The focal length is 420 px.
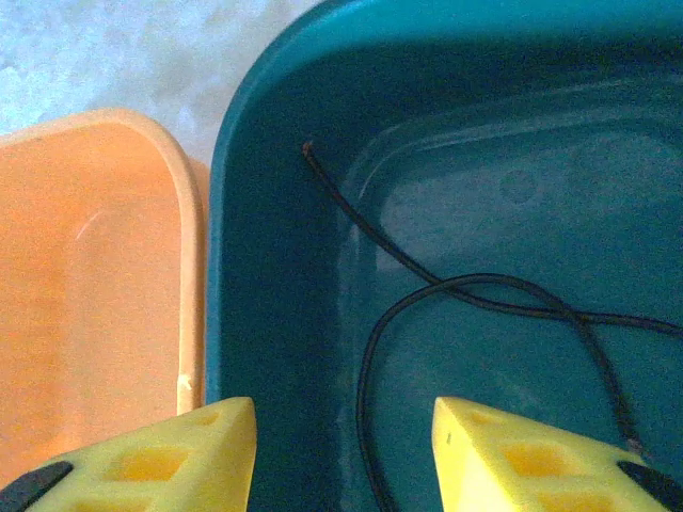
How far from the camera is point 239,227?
0.411 ft

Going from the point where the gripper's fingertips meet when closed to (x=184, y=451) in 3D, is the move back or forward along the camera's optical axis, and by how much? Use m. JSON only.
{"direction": "back", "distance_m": 0.024}

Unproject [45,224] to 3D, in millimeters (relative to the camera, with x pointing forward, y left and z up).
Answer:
(218, 155, 19)

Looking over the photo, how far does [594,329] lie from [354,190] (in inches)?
3.83

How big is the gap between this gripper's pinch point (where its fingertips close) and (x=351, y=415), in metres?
0.075

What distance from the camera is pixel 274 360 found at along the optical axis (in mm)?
136

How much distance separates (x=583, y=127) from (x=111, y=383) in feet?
0.808

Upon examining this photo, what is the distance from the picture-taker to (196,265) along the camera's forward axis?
123 mm

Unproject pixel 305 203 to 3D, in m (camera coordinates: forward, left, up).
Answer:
(0.153, 0.013, 0.021)

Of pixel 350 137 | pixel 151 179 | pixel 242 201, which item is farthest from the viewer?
pixel 151 179

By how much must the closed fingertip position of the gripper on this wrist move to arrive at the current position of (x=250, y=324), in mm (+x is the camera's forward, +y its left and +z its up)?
(34, 28, 16)

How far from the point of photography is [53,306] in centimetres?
23.0

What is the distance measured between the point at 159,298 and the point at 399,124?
145mm

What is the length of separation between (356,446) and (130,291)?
143 mm

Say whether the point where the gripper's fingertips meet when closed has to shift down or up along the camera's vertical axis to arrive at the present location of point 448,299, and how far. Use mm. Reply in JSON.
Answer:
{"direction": "up", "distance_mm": 21}

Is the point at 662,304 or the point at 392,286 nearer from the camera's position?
the point at 662,304

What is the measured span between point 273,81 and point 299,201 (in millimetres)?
42

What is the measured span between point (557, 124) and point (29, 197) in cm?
23.3

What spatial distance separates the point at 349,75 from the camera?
0.128 m

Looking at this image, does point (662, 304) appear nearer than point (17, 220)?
Yes

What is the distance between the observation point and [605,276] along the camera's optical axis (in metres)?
0.133

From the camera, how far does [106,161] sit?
0.590 ft

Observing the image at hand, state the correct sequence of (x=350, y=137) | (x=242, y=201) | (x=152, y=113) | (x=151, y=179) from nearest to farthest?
(x=242, y=201)
(x=350, y=137)
(x=151, y=179)
(x=152, y=113)

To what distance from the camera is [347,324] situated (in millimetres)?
167

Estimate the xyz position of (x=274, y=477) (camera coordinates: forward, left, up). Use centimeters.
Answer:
(13.4, 2.1, -6.9)

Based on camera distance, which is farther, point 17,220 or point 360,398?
point 17,220

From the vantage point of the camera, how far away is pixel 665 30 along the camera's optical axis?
11.0 centimetres
